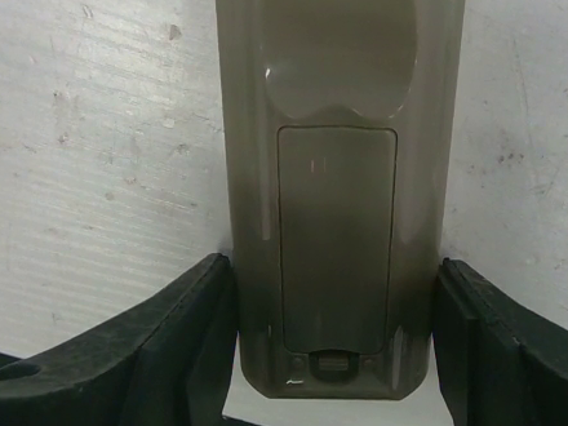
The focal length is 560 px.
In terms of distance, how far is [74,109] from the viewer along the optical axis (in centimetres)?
13.9

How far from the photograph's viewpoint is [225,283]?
13.2 centimetres

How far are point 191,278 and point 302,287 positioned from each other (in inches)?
0.96

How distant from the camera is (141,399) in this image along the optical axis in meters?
0.08

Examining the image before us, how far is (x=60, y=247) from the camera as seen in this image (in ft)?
0.51

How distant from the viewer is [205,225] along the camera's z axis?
0.489ft

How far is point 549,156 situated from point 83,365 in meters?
0.11

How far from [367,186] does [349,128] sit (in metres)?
0.01

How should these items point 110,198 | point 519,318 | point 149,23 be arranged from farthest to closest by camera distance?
1. point 110,198
2. point 149,23
3. point 519,318

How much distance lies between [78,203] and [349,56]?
8.3 cm

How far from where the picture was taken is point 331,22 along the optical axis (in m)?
0.10

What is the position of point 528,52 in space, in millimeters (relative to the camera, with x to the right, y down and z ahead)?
(56, -37, 121)

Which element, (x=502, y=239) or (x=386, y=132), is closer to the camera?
(x=386, y=132)

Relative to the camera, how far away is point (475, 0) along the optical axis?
11.8cm

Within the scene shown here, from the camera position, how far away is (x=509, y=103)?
12.7 cm

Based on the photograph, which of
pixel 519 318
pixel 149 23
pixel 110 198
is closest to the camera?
pixel 519 318

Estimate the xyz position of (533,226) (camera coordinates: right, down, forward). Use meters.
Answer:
(0.065, 0.004, 0.139)

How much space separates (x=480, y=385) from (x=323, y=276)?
4.2 centimetres

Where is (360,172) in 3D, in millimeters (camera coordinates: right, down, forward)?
(16, -8, 114)

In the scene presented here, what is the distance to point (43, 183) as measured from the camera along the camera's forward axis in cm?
14.9

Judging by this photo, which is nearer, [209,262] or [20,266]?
[209,262]

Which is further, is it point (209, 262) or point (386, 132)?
point (209, 262)

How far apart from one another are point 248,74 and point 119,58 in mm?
39
